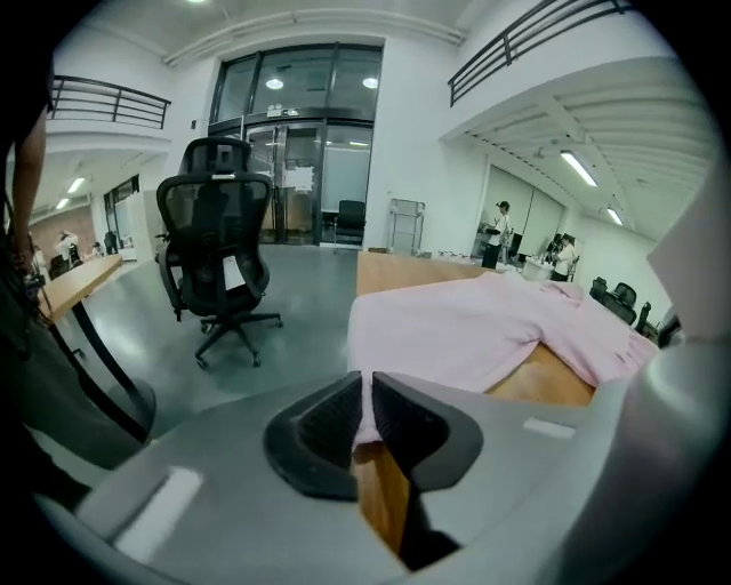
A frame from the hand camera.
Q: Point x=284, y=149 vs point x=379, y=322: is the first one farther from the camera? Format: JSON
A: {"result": true}
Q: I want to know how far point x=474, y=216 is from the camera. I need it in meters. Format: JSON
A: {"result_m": 3.09}
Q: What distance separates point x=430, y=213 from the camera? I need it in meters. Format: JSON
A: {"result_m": 3.03}
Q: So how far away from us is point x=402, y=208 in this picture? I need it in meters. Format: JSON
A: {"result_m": 2.94}
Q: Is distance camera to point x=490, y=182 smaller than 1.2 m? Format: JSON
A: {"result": false}
